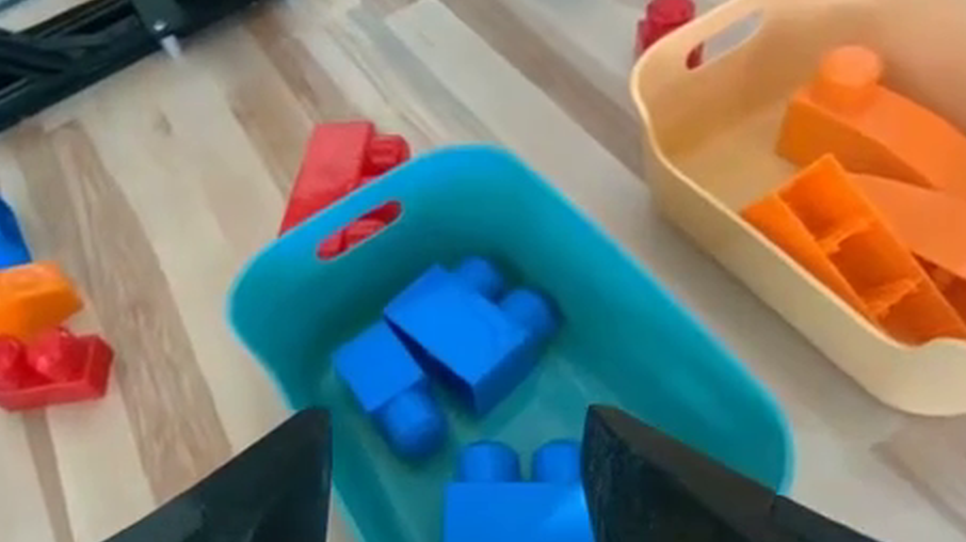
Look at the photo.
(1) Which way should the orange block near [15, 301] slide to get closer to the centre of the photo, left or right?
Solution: right
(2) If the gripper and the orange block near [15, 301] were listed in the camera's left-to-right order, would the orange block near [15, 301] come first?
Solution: yes
